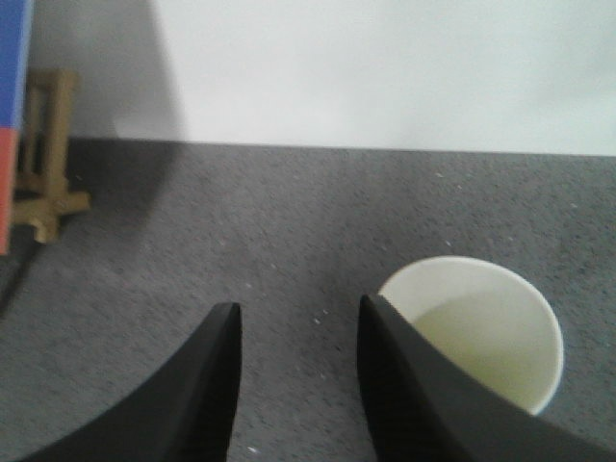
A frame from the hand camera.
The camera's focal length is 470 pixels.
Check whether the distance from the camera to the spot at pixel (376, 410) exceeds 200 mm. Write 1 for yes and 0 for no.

0

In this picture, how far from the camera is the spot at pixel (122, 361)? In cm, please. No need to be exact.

39 cm

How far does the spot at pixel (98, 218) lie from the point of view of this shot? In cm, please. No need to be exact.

51 cm

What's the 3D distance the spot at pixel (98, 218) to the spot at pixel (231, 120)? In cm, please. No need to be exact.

18 cm

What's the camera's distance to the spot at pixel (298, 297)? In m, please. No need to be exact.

0.41 m

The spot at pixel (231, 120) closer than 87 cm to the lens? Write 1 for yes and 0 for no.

1

